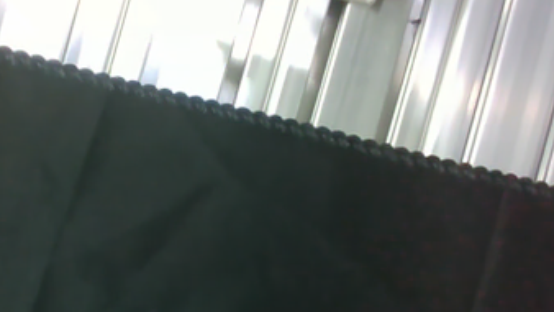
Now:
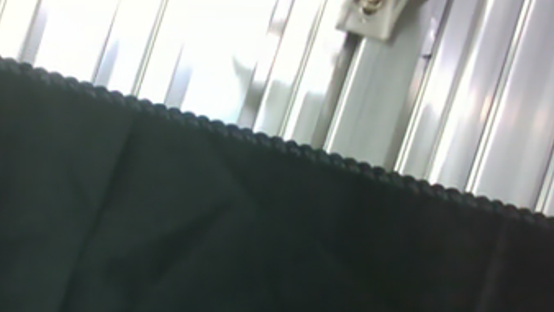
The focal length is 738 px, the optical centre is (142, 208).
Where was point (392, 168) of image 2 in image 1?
[384, 140]
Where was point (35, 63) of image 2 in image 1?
out of view
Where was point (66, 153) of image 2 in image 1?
[35, 137]
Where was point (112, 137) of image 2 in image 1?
[83, 118]
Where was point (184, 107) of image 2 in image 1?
[160, 84]
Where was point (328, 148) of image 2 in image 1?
[315, 122]
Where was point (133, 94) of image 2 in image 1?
[105, 71]
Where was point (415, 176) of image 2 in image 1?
[409, 148]
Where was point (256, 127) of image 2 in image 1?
[237, 102]
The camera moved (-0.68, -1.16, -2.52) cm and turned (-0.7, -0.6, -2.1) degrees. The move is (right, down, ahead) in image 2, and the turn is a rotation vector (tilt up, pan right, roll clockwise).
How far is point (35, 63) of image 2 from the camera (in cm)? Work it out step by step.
Match in image 1: out of view, so can't triangulate
Estimated depth: about 37.7 cm
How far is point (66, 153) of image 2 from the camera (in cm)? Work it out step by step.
Match in image 1: (35, 137)
Lens distortion: small
With the camera's turn undone = (35, 137) rotated by (0.7, 0.6, 2.1) degrees = (46, 124)
Parallax in y = 124 - 153 = -29 px
Pixels from centre = 124 - 208 = -84 px
Depth = (focal length * move down - pixels from centre * move ahead) / parallax = (738 * (-1.16) - (-84) * (-2.52)) / (-29) = (-856.08 - 211.68) / (-29) = -1067.76 / (-29) = 36.8 cm
